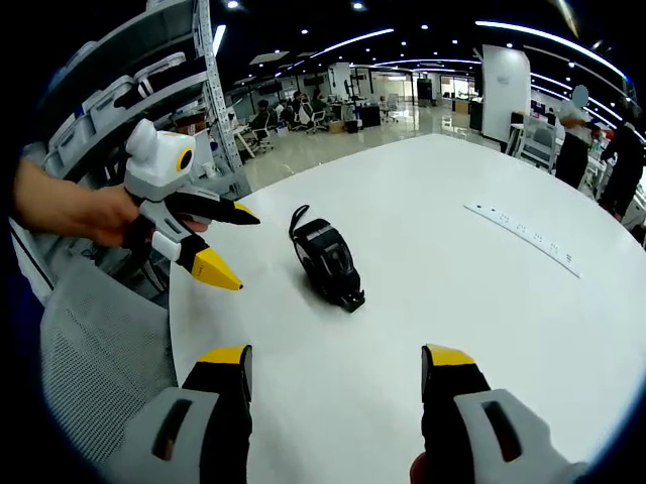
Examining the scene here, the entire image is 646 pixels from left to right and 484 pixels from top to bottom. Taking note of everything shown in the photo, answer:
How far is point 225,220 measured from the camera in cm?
26.2

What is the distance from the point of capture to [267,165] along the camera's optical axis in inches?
138.50

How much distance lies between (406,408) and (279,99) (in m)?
6.950

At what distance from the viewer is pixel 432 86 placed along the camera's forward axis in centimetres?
461.8

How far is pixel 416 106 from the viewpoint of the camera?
518.5cm

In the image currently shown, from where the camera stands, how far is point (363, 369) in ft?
0.626

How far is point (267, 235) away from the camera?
1.295ft

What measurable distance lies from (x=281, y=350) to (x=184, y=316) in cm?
18.5

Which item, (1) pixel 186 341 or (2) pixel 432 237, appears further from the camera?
(2) pixel 432 237

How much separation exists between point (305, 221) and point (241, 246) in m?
0.133

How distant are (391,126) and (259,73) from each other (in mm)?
4234

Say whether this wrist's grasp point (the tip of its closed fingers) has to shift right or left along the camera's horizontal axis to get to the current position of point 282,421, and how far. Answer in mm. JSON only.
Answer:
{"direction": "left", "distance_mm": 52}

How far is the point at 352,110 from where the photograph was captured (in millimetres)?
4410

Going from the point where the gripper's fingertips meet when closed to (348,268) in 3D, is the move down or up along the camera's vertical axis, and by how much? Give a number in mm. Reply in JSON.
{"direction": "up", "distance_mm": 38}

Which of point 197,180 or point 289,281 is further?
point 197,180

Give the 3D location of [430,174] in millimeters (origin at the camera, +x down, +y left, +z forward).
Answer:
(-192, -261, 499)

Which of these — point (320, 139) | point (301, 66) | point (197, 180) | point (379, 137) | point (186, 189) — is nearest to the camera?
point (186, 189)

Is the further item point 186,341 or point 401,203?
point 401,203

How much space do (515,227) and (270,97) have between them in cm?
677.1

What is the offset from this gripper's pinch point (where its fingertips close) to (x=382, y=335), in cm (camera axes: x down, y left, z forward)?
(3.4, -5.1, 9.1)

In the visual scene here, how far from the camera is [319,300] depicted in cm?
26.6

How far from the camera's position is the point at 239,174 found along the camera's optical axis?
3.053 feet

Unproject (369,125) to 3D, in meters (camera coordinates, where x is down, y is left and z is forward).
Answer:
(-3.004, -0.948, 4.604)

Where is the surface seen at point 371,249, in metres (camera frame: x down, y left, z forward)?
(0.003, -0.062, 0.322)

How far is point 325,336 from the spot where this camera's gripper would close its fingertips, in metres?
0.109

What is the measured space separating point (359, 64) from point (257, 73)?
303.4 cm

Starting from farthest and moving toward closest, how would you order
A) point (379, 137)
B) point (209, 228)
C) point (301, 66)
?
point (301, 66)
point (379, 137)
point (209, 228)
